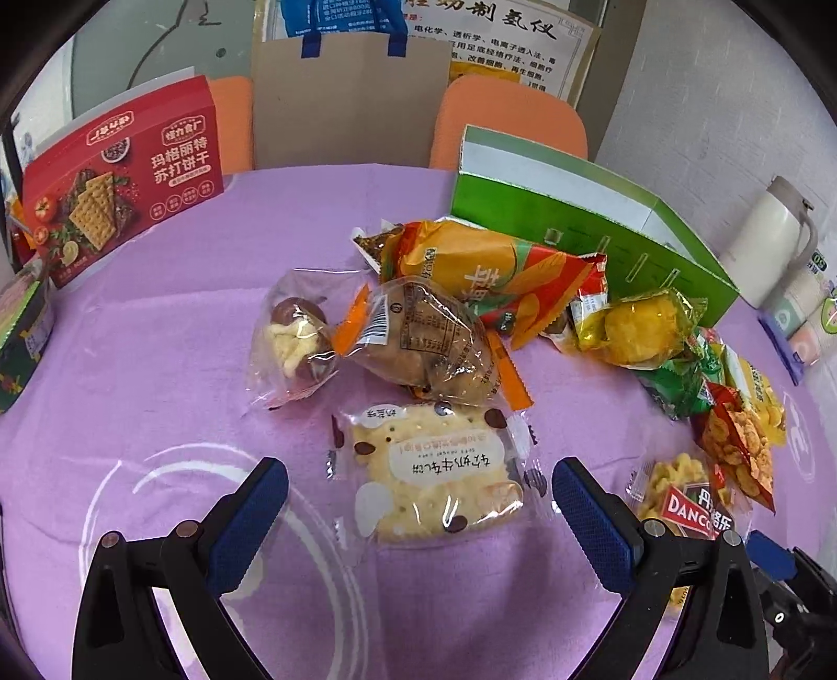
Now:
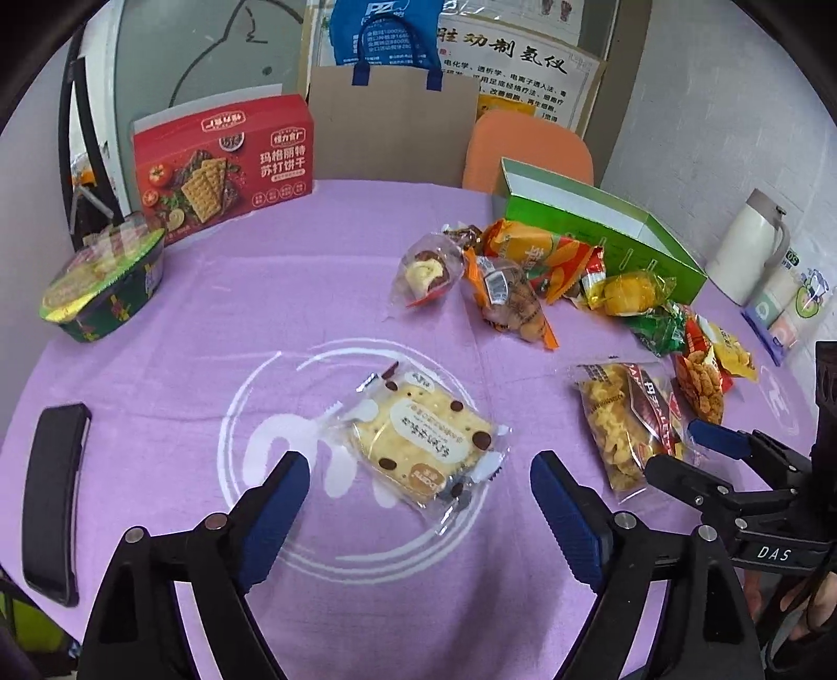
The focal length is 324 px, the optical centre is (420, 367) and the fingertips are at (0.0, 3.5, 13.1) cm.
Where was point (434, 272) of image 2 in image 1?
[303, 344]
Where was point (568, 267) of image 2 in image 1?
[548, 292]
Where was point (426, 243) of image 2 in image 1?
[294, 285]
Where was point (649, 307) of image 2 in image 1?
[669, 349]
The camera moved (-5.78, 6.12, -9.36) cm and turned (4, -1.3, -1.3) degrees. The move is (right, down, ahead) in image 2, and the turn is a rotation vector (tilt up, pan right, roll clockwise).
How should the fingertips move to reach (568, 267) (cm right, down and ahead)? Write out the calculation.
Match in image 1: (548, 292)
Lens distortion: too large to triangulate
Depth ≈ 24.3 cm
Right of the camera ≈ 12.5 cm
Down from the camera ≈ -8.5 cm
Offset = (right, down, depth) - fingertips = (12.5, -8.5, 24.3) - (0.0, 3.5, 13.1) = (12.5, -12.0, 11.2) cm
Would the fingertips close on that exact spot? no
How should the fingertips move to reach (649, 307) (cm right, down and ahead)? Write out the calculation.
Match in image 1: (669, 349)
Lens distortion: too large to triangulate
Depth ≈ 25.2 cm
Right of the camera ≈ 22.2 cm
Down from the camera ≈ -5.8 cm
Offset = (right, down, depth) - fingertips = (22.2, -5.8, 25.2) - (0.0, 3.5, 13.1) = (22.2, -9.3, 12.1) cm
Would the fingertips close on that exact spot? no
